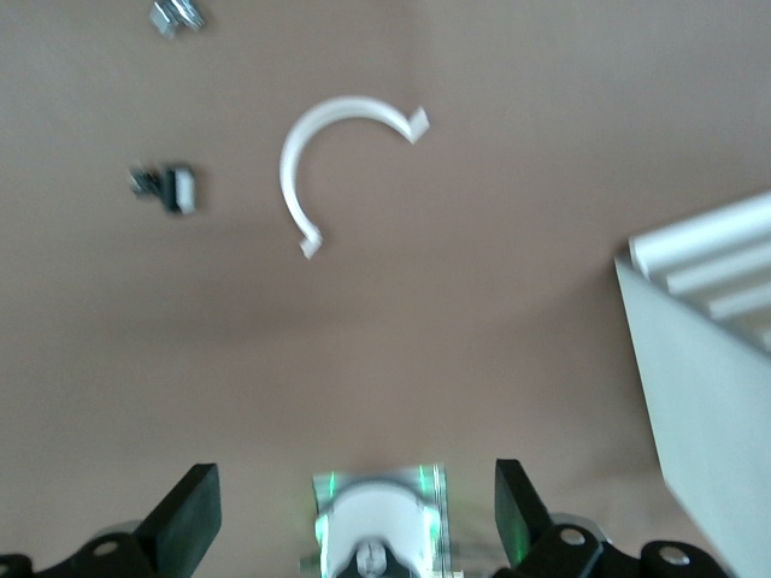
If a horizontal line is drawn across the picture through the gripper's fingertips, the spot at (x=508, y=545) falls below it.
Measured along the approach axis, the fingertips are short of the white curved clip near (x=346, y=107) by 13.4 inches.
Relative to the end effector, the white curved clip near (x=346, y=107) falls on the left.
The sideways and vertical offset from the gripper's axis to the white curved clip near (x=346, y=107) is 1.4 inches to the left and 8.9 inches up.
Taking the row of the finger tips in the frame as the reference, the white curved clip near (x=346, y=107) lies above it.
